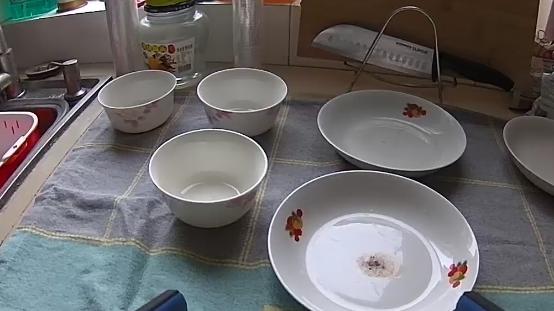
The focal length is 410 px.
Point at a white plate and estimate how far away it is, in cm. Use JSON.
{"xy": [374, 251], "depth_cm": 37.0}
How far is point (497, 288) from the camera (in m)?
0.349
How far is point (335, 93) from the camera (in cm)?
61.1
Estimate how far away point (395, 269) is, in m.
0.355
